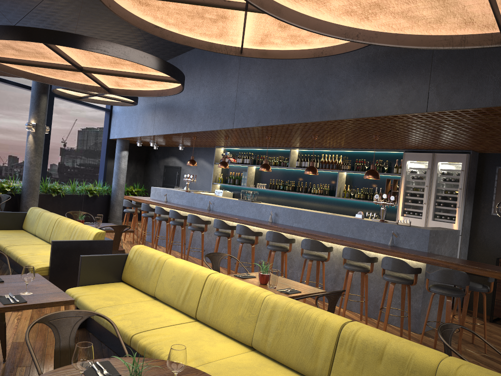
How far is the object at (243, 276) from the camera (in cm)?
471.5
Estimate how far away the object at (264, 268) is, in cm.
468.0
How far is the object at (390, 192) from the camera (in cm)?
846.4
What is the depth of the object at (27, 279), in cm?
331.5
